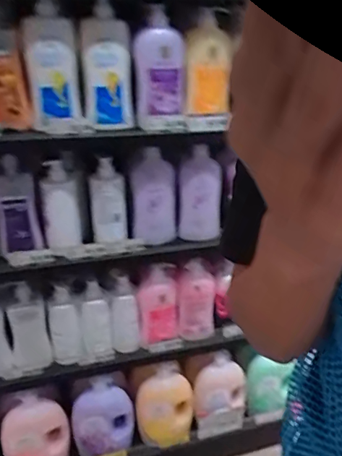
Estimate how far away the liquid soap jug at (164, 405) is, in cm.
139.6
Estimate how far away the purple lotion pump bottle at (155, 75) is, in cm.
97.5
